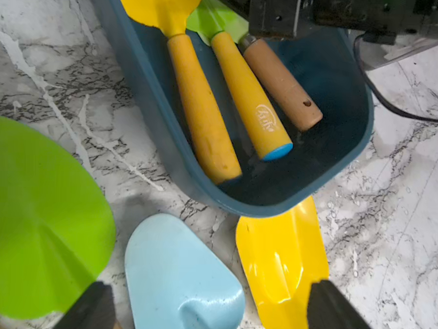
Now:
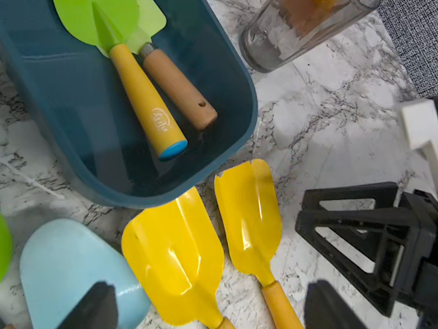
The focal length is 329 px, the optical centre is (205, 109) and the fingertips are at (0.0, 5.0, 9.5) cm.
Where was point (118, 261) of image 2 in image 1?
[214, 262]
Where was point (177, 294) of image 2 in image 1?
[275, 303]
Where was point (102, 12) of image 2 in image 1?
out of view
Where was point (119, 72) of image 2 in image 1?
[220, 63]
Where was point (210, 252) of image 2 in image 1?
[312, 263]
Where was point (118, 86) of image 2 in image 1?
[220, 78]
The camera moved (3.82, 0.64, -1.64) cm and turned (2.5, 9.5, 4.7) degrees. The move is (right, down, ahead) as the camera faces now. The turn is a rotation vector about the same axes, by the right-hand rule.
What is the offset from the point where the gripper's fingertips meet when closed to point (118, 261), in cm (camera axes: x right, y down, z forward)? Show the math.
In image 1: (214, 262)
Lens distortion: small
Corrected for the turn = (214, 262) rotated by (-2.5, -9.5, -4.7) degrees = (172, 282)
Parallax in x = 172 − 118 = 54 px
Pixels from centre = 172 − 205 = -33 px
Depth = (focal length × move right − pixels from centre × move ahead) ÷ parallax = (329 × 3.82 − (-33) × (-1.64)) ÷ 54 = (1256.78 − 54.12) ÷ 54 = 1202.66 ÷ 54 = 22.3 cm
Right of the camera ≈ -5.9 cm
Down from the camera ≈ 9.7 cm
Offset = (right, down, depth) − fingertips = (-5.9, 9.7, 22.3) − (0.0, 5.0, 9.5) = (-5.9, 4.7, 12.8) cm
If I closed now, would that point be between the fingertips? no
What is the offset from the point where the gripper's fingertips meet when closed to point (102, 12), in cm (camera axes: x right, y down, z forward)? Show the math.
In image 1: out of view, so can't triangulate
Depth ≈ 27.9 cm
Right of the camera ≈ -8.7 cm
Down from the camera ≈ -7.7 cm
Offset = (right, down, depth) − fingertips = (-8.7, -7.7, 27.9) − (0.0, 5.0, 9.5) = (-8.7, -12.7, 18.4) cm
If I closed now, would that point be between the fingertips? no
